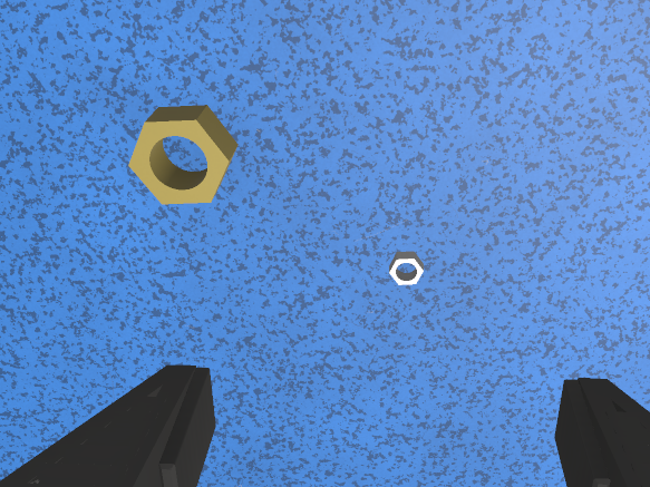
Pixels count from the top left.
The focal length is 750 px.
From the camera's point of view, which is nearer: the spot at pixel (64,390) or the spot at pixel (31,167)?
The spot at pixel (31,167).

What's the range from the camera to the nut at (171,175)?
23.0 centimetres.

Please estimate how far the nut at (171,175) lies from the spot at pixel (64,390).
10.4 centimetres.

The spot at pixel (345,137) is how far from the camera?
22.6 centimetres.

Can you tell me which is farther away, the spot at pixel (429,13) or the spot at pixel (112,201)?
The spot at pixel (112,201).

How far is the spot at pixel (291,127) from where the picture was taken?
22.6 centimetres.

Between the spot at pixel (31,167) and the spot at pixel (429,13), what's the distance?
13.1 centimetres.

